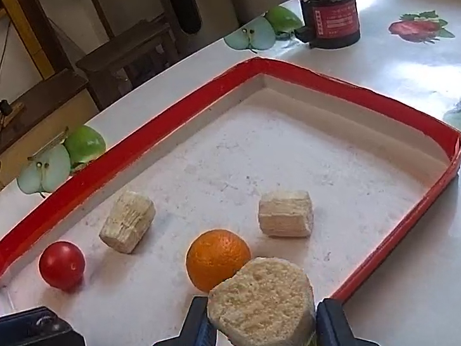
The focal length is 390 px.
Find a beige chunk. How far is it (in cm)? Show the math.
Position in the image: (261, 308)
Opposite edges: (234, 344), (304, 273)
Span in the image = sqrt((304 - 234)**2 + (344 - 273)**2) = 100 px
Actual span ~ 2.8 cm
Distance from the camera = focal length * actual span / span in the image = 390 * 2.8 / 100 = 10.9 cm
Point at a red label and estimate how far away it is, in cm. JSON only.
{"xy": [332, 21], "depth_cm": 35.2}
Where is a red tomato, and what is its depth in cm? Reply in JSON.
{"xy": [61, 265], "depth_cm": 22.2}
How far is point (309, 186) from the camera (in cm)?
24.9
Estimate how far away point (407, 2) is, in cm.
42.7
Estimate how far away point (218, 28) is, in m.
1.914
